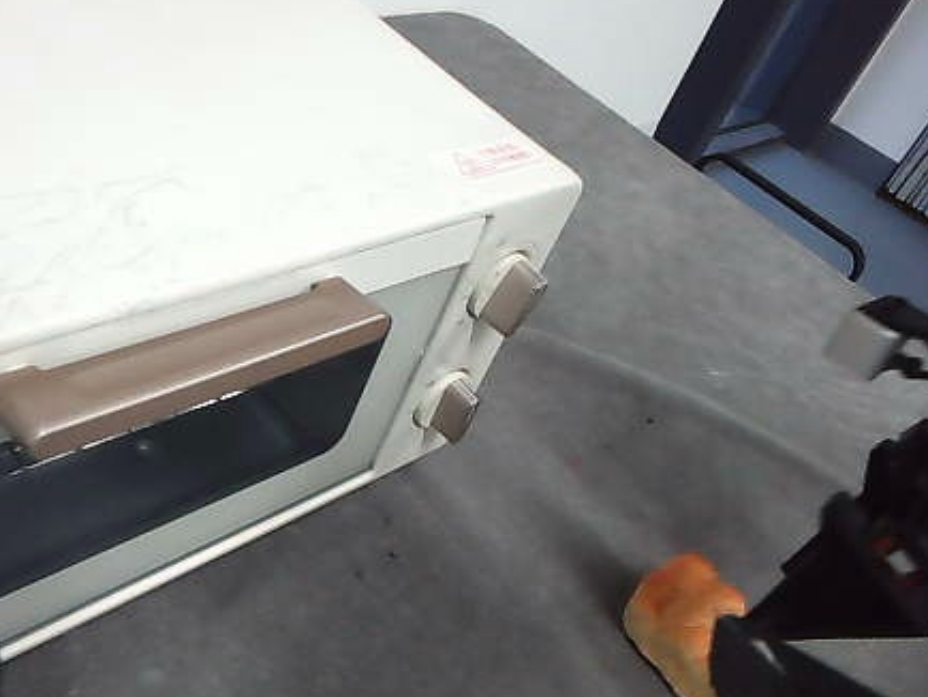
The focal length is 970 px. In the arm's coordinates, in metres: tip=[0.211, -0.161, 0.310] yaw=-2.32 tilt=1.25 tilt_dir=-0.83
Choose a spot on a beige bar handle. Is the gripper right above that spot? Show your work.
Beige bar handle: at (58, 409)
Going straight down, the gripper lands: below the image
Offset right in the image ≈ -0.064 m
Offset up in the image ≈ 0.123 m
Image right, in the arm's axes = (cos(yaw), sin(yaw)) = (cos(-2.32), sin(-2.32)) = (-0.681, -0.732)
Image up, in the arm's axes = (-sin(yaw), cos(yaw)) = (0.732, -0.681)
Move = offset right × image right + offset up × image up = -0.064 × (-0.681, -0.732) + 0.123 × (0.732, -0.681) = (0.134, -0.037) m
Target = tip + move = (0.211, -0.161) + (0.134, -0.037) = (0.345, -0.198) m
Length of the move = √(0.134² + (-0.037)²) = 0.139 m
Lined up (within 0.02 m)? 0.139 ≥ 0.02, so no
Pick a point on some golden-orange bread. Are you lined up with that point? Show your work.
Golden-orange bread: at (672, 612)
Going straight down, the gripper lands: below the image
Offset right in the image ≈ 0.222 m
Offset up in the image ≈ 0.242 m
Image right, in the arm's axes = (cos(yaw), sin(yaw)) = (cos(-2.32), sin(-2.32)) = (-0.681, -0.732)
Image up, in the arm's axes = (-sin(yaw), cos(yaw)) = (0.732, -0.681)
Move = offset right × image right + offset up × image up = 0.222 × (-0.681, -0.732) + 0.242 × (0.732, -0.681) = (0.026, -0.327) m
Target = tip + move = (0.211, -0.161) + (0.026, -0.327) = (0.237, -0.488) m
Length of the move = √(0.026² + (-0.327)²) = 0.328 m
Lined up (within 0.02 m)? 0.328 ≥ 0.02, so no
